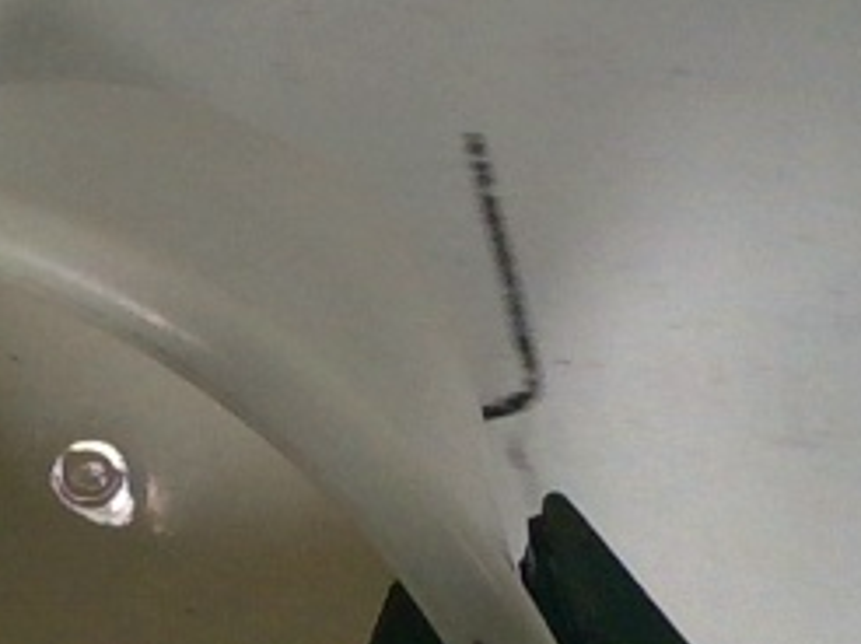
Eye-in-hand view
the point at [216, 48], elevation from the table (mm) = 0
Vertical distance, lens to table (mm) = 176
